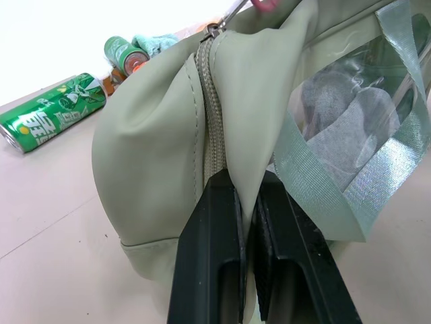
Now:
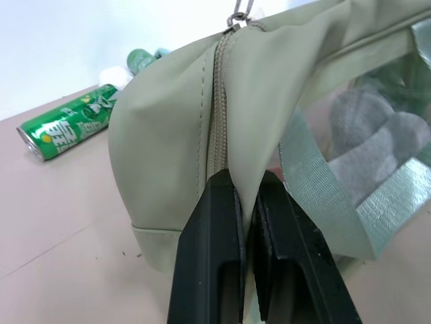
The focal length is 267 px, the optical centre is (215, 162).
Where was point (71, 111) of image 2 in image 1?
[47, 102]
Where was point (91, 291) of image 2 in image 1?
[76, 273]
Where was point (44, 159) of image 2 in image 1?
[24, 151]
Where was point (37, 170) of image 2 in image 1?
[17, 163]
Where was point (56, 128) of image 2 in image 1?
[33, 119]
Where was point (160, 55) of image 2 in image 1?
[137, 42]
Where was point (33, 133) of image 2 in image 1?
[10, 125]
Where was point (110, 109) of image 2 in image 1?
[88, 98]
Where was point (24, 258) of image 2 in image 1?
[8, 247]
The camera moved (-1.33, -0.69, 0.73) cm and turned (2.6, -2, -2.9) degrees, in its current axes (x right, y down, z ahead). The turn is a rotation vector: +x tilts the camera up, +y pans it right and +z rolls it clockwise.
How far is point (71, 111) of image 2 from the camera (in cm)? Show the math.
In image 1: (47, 102)
Lens distortion: small
Without the rotation = (47, 102) rotated by (-2.6, 2, 2.9) degrees = (64, 108)
Parallax in x = 64 − 71 = -7 px, too small to triangulate
Estimated depth ≈ 35.3 cm
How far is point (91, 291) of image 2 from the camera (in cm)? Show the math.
In image 1: (76, 273)
Lens distortion: small
Without the rotation = (76, 273) rotated by (-2.6, 2, 2.9) degrees = (79, 278)
Parallax in y = 278 − 291 = -13 px
Pixels from centre = 278 − 162 = 116 px
Depth = (focal length × move down − pixels from centre × move ahead) ÷ parallax = (267 × (-0.69) − 116 × 0.73) ÷ (-13) = (-184.23 − 84.68) ÷ (-13) = -268.91 ÷ (-13) = 20.7 cm
